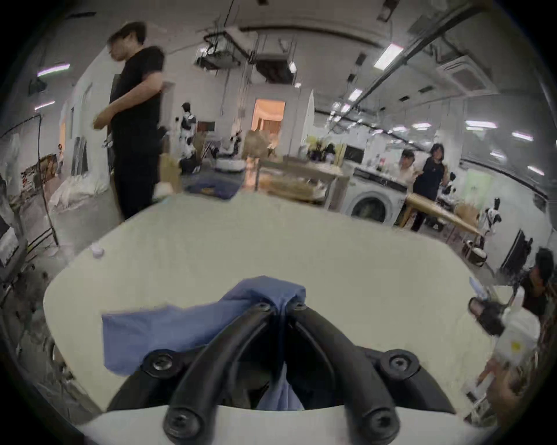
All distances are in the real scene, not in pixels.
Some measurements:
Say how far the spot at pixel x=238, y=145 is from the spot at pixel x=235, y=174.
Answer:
0.68 m
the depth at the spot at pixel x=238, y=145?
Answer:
3.36 m
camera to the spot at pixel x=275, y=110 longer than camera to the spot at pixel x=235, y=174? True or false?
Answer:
true
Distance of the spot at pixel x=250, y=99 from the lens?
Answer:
5.04 m
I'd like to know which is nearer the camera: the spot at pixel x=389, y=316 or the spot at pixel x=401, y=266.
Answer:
the spot at pixel x=389, y=316
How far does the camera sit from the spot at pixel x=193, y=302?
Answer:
0.31 m
